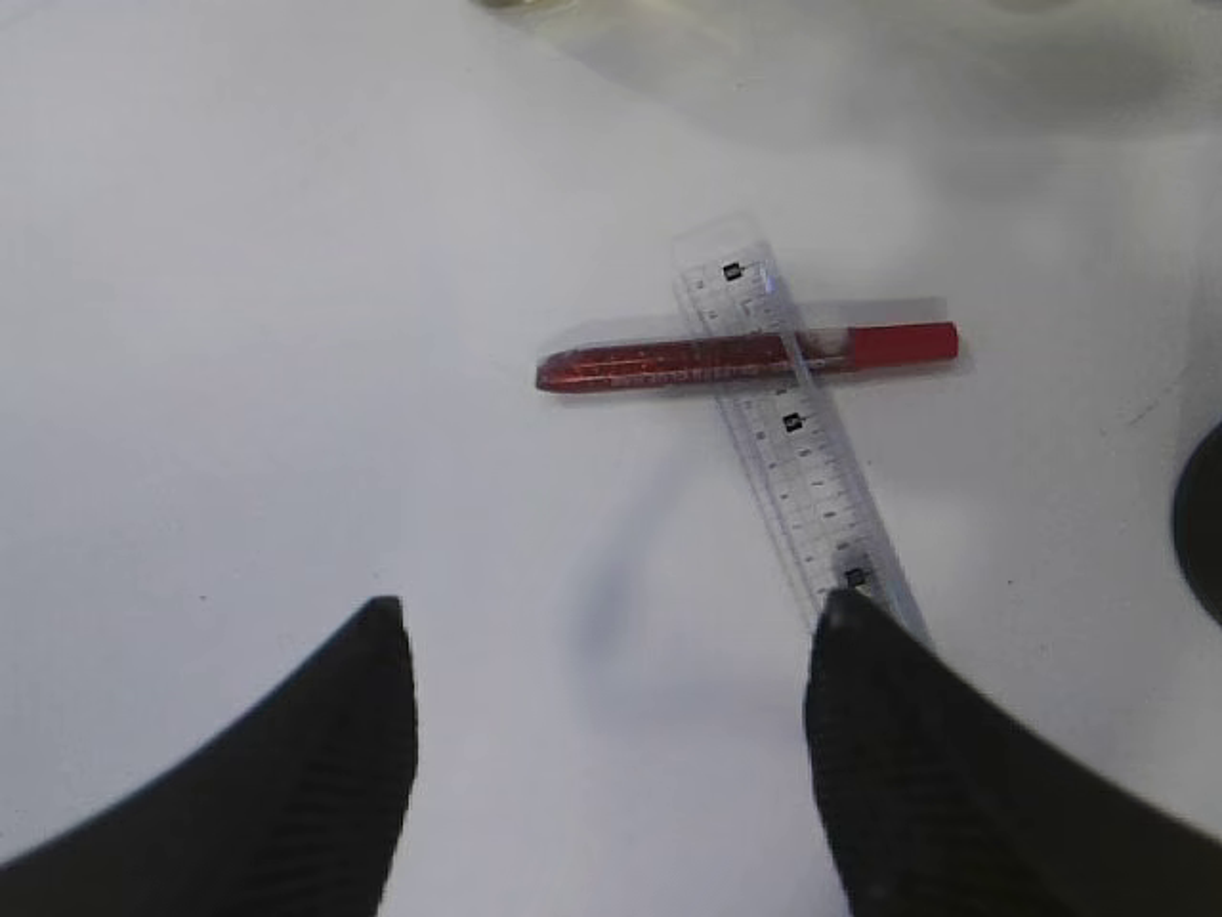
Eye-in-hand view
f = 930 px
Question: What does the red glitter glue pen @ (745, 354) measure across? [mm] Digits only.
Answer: 14

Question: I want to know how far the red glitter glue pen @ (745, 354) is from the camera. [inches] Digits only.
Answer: 11.3

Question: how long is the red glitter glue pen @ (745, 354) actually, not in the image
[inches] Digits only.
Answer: 5.1

